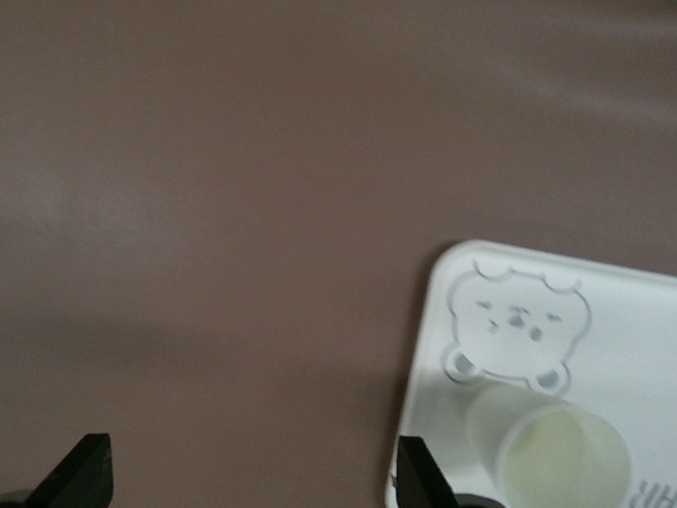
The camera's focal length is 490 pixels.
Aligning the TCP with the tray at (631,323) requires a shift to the right.
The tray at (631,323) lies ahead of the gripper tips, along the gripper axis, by 7.3 in.
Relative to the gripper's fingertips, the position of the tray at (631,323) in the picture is higher.
